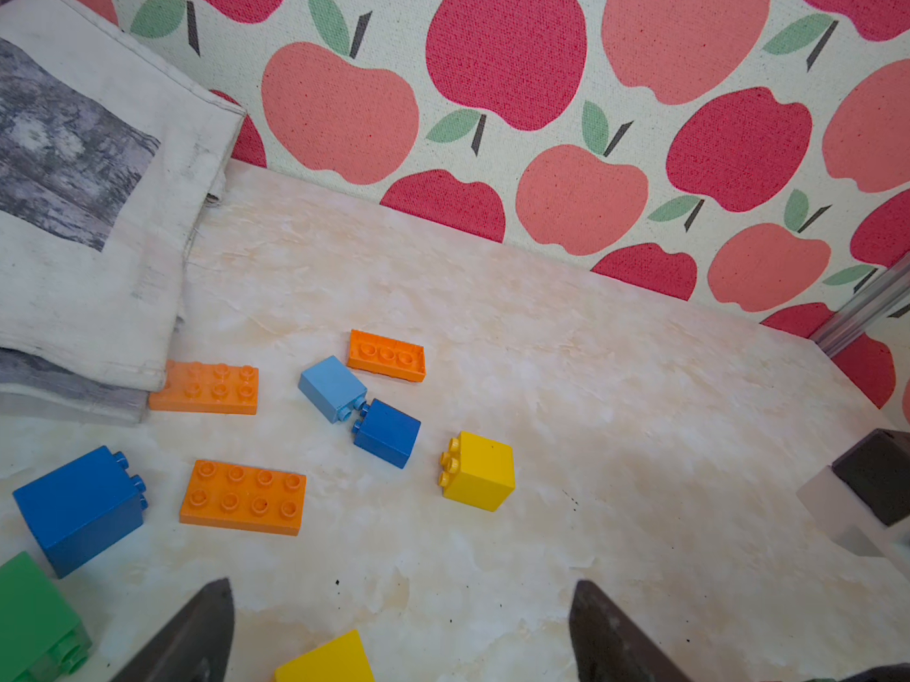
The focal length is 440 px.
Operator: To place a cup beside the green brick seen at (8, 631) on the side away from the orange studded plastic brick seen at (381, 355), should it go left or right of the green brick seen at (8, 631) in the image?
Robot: left
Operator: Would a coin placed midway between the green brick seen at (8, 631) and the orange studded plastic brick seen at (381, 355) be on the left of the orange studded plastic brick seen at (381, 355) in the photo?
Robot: yes
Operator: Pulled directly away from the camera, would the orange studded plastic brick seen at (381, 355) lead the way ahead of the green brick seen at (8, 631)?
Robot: yes
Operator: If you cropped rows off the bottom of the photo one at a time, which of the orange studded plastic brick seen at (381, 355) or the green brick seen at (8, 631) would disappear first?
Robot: the green brick
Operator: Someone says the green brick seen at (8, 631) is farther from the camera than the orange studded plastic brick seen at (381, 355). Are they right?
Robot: no
